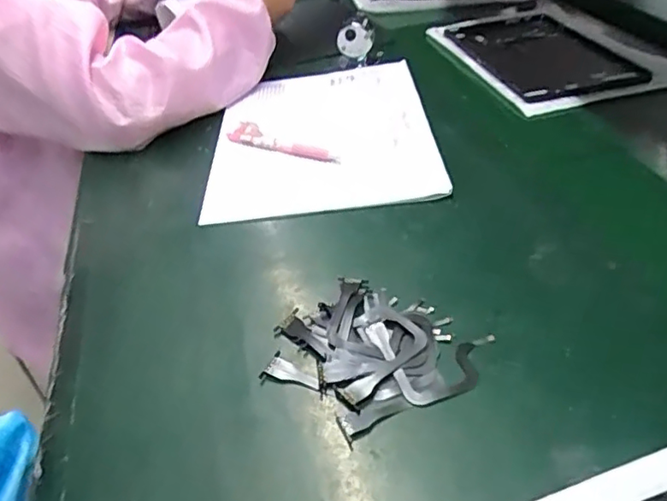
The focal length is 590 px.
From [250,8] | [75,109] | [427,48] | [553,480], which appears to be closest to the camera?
[553,480]

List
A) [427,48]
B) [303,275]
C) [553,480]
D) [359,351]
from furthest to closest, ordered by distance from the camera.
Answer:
[427,48] → [303,275] → [359,351] → [553,480]

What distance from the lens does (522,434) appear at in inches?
11.87

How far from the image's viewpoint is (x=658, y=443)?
0.285 meters

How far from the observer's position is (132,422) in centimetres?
33.6

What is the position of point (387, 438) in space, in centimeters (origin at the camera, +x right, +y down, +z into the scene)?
(2.9, 9.9, 30.9)

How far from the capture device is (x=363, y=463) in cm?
29.9

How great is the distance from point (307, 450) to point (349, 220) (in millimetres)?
219

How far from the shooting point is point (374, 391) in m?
0.331

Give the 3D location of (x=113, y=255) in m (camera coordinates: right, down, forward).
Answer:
(-0.175, 0.004, 0.478)

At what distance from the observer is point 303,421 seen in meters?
0.322

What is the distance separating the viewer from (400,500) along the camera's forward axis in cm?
28.0

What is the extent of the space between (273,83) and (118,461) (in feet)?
1.771

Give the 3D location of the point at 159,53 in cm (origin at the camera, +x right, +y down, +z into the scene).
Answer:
(-18.2, -20.7, 63.2)

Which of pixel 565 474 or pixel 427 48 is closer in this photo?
pixel 565 474

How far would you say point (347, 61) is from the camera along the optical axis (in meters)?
0.805

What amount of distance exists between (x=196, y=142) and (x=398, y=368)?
1.240 ft

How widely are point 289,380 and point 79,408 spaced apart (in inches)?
4.79

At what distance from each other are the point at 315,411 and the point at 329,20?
78.0cm

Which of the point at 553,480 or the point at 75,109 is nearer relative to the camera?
the point at 553,480

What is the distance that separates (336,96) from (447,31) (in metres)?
0.275

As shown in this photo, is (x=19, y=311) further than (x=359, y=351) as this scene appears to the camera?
Yes

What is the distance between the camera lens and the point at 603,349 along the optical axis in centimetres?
35.1
